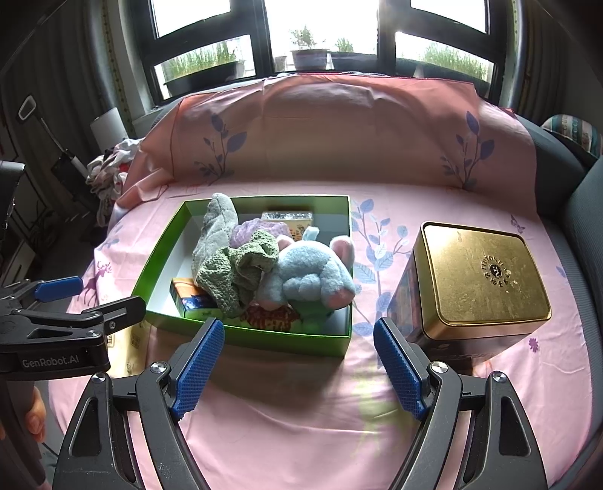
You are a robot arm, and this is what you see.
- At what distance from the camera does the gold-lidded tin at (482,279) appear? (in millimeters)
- around 134mm
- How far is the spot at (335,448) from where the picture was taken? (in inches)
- around 7.1in
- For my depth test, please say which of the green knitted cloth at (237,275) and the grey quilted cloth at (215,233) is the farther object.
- the grey quilted cloth
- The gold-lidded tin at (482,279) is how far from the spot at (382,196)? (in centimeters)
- around 32.0cm
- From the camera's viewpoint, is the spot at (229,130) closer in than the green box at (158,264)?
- no
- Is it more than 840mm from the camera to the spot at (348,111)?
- no
